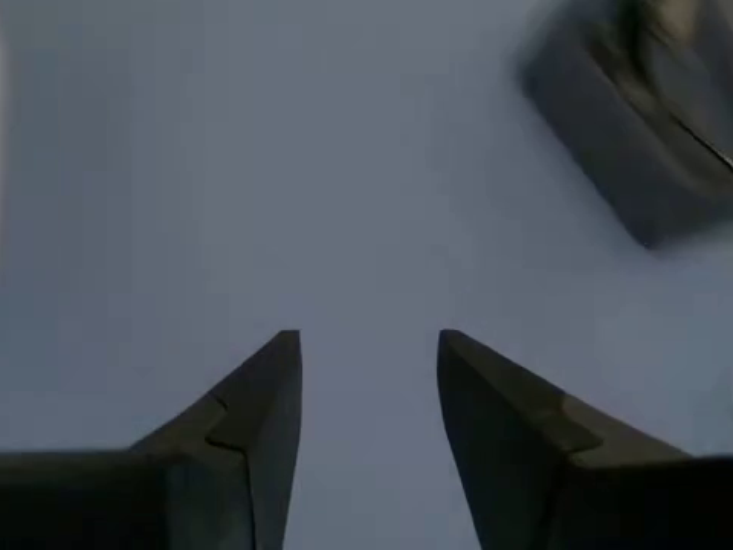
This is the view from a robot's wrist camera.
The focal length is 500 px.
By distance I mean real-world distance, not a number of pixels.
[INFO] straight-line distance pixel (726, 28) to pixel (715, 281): 7.2 in
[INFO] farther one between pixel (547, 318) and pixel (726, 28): pixel (726, 28)
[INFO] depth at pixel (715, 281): 14.4 in
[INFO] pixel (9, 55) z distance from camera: 10.9 in
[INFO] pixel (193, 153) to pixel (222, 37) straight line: 3.6 in
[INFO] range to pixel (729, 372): 13.5 in
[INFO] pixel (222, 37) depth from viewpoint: 12.6 in
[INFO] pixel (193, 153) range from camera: 11.4 in
